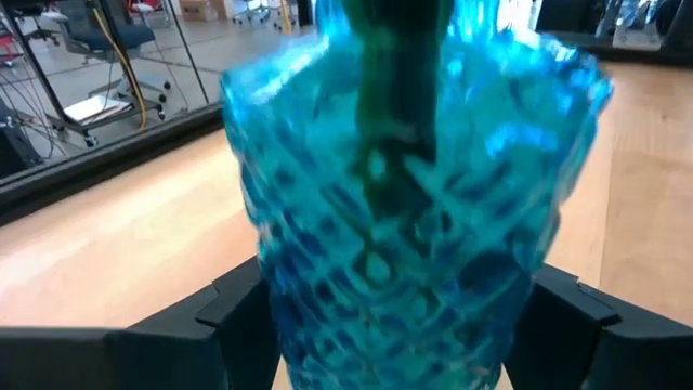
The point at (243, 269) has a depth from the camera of 8.2 cm.
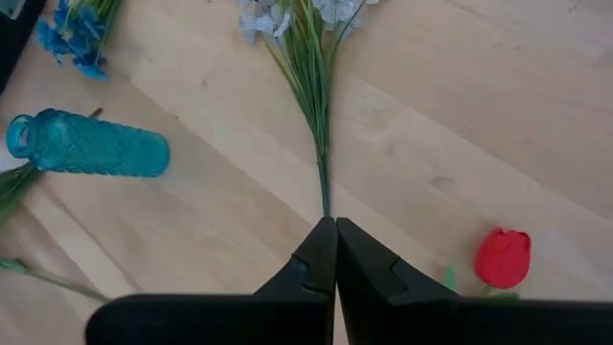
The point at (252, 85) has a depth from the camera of 32.7 cm.
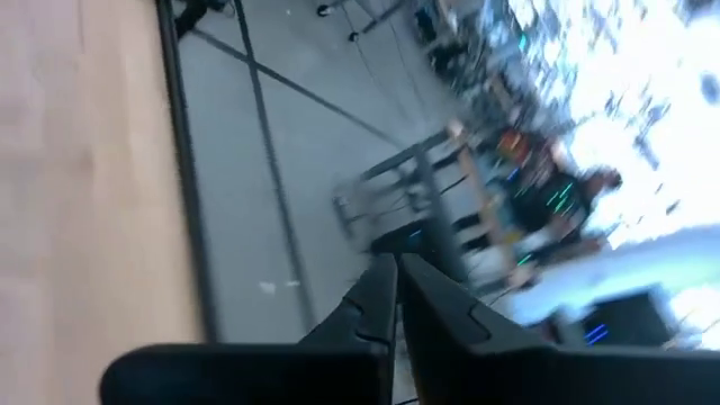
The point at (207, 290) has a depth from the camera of 49.4 cm.
